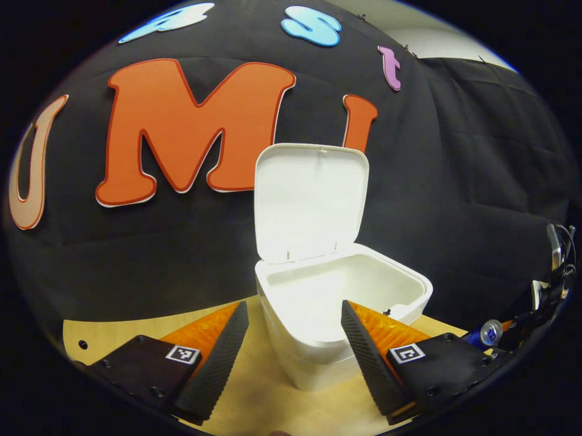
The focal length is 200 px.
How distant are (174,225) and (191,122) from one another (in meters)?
0.207

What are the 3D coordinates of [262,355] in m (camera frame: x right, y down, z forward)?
(-0.061, 0.331, 0.310)

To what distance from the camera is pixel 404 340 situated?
71 mm

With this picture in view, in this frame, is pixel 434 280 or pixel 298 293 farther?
pixel 434 280

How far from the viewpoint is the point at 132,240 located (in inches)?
10.29

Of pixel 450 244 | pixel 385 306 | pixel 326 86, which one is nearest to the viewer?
pixel 385 306

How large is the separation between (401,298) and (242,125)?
17.17 inches

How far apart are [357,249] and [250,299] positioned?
336 millimetres

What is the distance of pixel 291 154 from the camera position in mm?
248

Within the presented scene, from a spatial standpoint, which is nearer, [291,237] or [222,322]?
[222,322]

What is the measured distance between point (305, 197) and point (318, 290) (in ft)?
0.687

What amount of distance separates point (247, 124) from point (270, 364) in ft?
1.764

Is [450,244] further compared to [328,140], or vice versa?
[450,244]

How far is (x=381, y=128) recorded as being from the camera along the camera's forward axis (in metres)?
0.522

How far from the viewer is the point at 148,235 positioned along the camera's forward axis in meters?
0.279

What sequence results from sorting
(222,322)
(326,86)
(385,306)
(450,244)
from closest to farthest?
(222,322)
(385,306)
(326,86)
(450,244)

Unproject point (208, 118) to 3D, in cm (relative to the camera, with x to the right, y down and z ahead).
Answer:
(-14.1, -19.2, 26.9)

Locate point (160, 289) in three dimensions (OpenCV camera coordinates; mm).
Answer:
(-279, 170, 319)

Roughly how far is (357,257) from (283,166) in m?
0.225

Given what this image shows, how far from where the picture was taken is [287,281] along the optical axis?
30.7cm

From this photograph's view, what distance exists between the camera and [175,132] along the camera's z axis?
247 mm

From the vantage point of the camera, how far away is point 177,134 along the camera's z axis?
25.0cm

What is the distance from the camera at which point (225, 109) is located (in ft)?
0.912
